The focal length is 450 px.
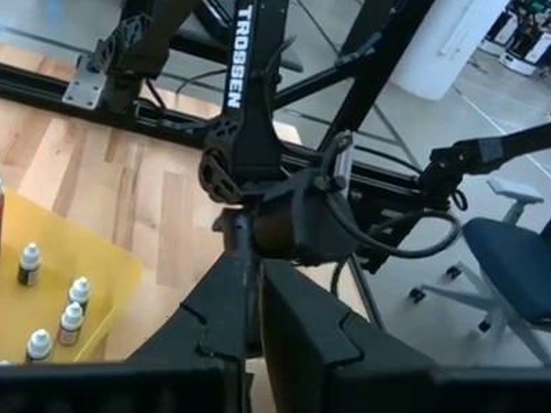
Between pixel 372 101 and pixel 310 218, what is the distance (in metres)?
0.427

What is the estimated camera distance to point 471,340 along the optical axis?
2.067 metres

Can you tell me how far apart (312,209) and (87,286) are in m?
0.217

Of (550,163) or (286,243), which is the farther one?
(550,163)

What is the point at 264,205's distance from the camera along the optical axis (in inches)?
15.51

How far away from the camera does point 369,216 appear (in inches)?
34.56

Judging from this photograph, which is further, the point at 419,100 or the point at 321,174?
the point at 419,100

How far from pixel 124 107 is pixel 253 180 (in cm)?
35.3

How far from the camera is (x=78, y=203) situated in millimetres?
523

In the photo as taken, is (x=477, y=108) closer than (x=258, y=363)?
No

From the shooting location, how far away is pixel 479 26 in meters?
3.989

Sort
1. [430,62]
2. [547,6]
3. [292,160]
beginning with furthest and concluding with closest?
[547,6] → [430,62] → [292,160]

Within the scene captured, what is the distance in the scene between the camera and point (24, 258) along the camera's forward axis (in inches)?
15.44

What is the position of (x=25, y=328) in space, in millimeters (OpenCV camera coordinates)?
(-226, 111, 381)

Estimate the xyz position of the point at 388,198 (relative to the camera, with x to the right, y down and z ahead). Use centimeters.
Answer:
(20.6, -1.6, 86.2)

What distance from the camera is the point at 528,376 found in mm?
40

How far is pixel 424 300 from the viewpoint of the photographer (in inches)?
84.39

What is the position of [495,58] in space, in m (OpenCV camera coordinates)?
(2.771, -1.891, 6.029)

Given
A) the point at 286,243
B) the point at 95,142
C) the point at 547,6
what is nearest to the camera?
the point at 286,243

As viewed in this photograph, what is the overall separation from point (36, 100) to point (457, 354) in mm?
1890

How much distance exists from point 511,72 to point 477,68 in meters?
0.543

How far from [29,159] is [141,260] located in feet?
0.693

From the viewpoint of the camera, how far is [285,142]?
837mm
